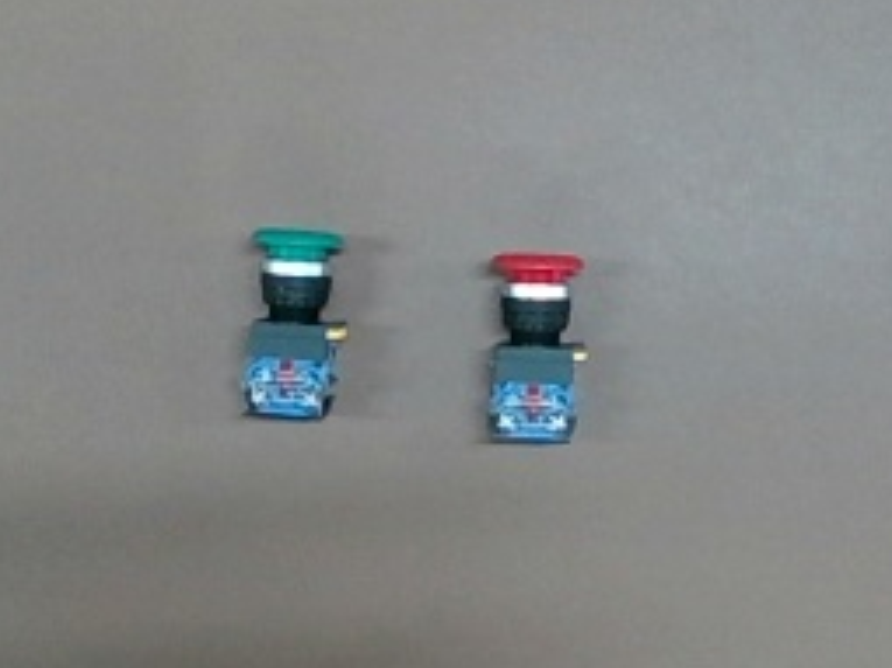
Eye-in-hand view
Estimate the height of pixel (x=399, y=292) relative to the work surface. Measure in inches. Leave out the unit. 0.0
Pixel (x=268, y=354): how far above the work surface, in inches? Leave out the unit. 1.0
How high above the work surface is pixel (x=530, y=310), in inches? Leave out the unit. 1.0
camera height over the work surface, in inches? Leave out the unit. 23.0
